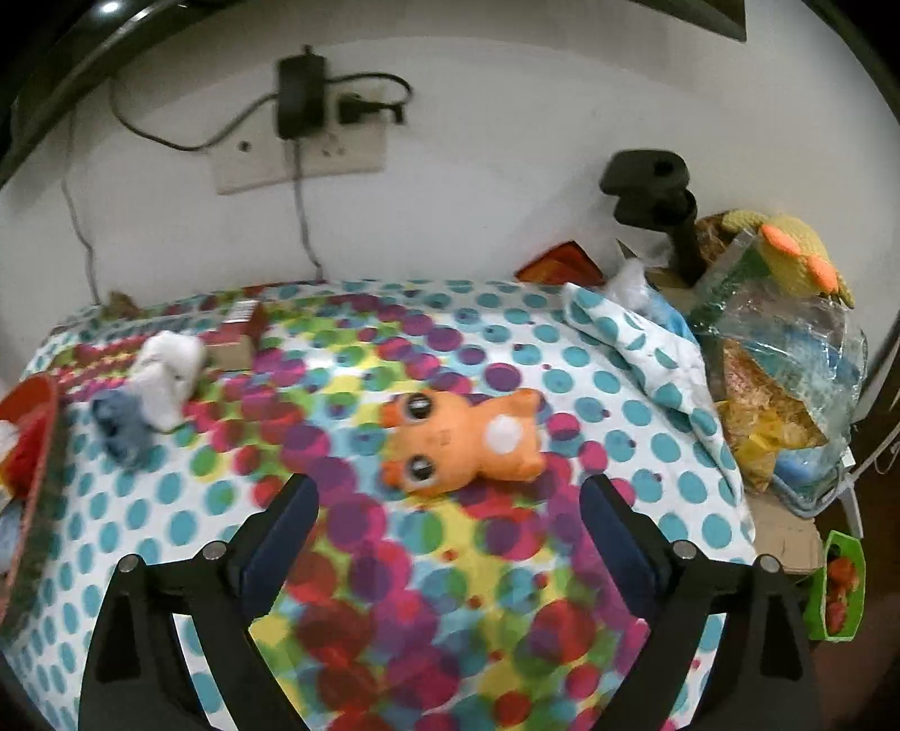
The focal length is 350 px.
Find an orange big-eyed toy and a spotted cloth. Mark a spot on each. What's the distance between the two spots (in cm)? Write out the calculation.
Orange big-eyed toy: pixel (448, 440), depth ~ 15.7 cm
Spotted cloth: pixel (476, 608), depth ~ 13.7 cm
Offset across the image ~ 8.0 cm
Depth offset = 15.7 - 13.7 = 2.0 cm
Total distance = sqrt(offset across the image**2 + depth offset**2) = sqrt(8.0**2 + 2.0**2) = 8.2 cm
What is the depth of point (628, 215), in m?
0.26
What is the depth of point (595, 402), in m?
0.23
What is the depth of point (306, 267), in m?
0.33
